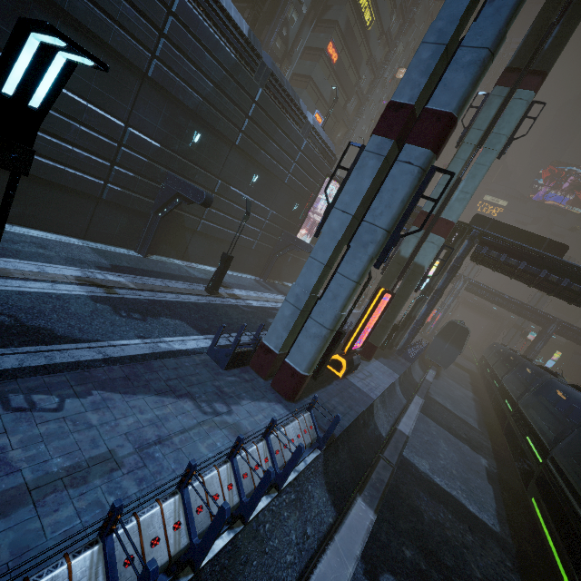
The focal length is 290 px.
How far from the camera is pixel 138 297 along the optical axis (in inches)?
467

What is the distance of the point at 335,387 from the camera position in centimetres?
1318

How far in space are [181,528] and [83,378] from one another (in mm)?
4252

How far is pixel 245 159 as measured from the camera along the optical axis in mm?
19656

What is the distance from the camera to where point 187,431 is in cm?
686

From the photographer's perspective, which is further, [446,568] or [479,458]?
[479,458]

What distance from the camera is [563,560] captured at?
1038 cm

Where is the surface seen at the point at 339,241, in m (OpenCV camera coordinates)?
(1.66, -1.63, 9.75)

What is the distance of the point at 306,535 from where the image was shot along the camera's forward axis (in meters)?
6.98

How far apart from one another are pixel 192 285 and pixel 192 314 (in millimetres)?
3829

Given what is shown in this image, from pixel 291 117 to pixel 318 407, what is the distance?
788 inches

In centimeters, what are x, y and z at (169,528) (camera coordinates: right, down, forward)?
(-182, 357, 436)

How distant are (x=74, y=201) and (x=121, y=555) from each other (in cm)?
1471

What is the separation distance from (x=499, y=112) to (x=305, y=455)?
20716 mm

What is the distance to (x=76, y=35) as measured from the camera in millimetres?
11008

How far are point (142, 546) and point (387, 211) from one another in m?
9.14

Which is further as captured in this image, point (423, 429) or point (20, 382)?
point (423, 429)

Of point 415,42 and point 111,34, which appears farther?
point 415,42

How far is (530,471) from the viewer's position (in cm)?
1341

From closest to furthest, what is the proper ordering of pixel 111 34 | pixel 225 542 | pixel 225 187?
pixel 225 542 → pixel 111 34 → pixel 225 187

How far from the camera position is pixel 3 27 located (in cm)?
966

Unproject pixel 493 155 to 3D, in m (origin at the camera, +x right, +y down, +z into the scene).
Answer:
(11.75, -7.81, 16.83)

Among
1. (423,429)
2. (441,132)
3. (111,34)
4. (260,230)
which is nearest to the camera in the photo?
(441,132)
